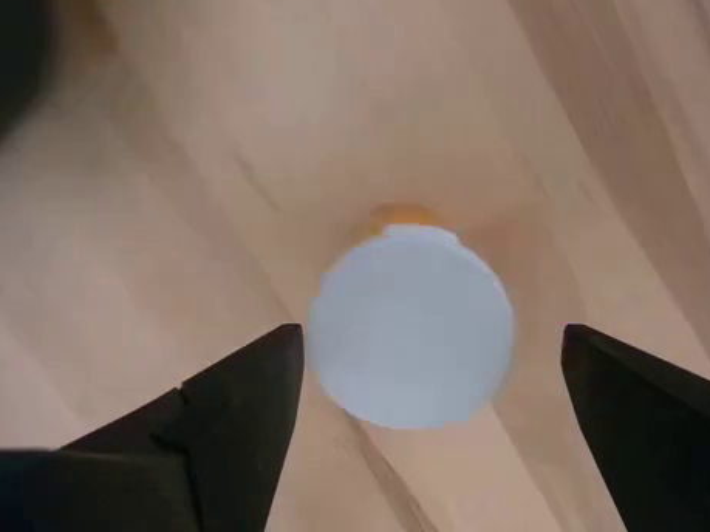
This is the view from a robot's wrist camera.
sideways and vertical correction to aim the gripper at the orange bottle?
Answer: Left: 0.7 cm, then up: 0.3 cm.
